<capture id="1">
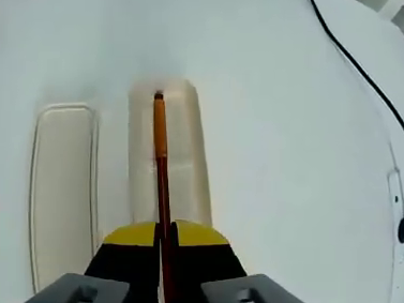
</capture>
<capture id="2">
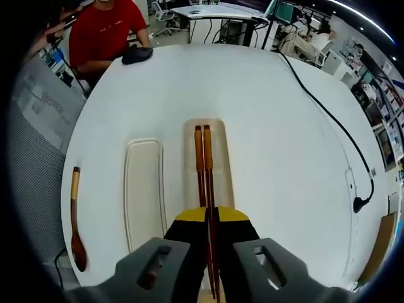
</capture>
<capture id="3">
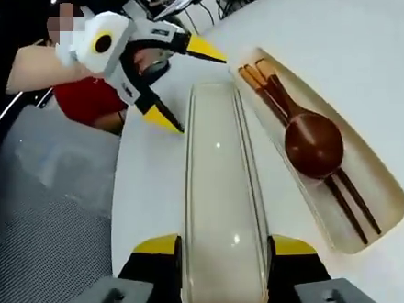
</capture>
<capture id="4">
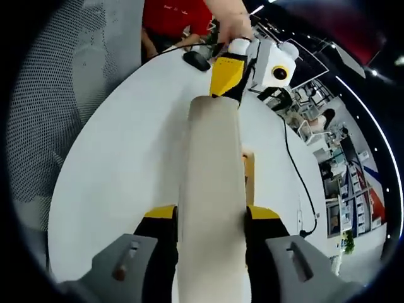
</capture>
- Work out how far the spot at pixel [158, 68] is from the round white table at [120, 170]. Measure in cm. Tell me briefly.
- It comes to 26.8 cm.
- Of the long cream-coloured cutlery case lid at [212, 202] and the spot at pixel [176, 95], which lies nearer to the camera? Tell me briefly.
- That's the long cream-coloured cutlery case lid at [212, 202].
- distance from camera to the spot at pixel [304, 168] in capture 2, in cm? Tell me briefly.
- About 16.7 cm from the camera.
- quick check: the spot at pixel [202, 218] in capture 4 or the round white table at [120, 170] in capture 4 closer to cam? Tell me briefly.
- The spot at pixel [202, 218] in capture 4 is nearer the lens.
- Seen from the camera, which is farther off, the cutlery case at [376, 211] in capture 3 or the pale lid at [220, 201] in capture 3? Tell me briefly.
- The pale lid is the farther one.
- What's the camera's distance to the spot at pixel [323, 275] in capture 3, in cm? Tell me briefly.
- The spot at pixel [323, 275] in capture 3 sits about 5.7 cm away.
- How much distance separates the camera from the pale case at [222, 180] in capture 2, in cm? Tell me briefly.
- About 15.1 cm from the camera.
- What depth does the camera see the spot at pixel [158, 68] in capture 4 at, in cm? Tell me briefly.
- About 27.7 cm from the camera.
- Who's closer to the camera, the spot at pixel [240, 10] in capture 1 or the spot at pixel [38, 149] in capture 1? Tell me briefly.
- That's the spot at pixel [38, 149] in capture 1.
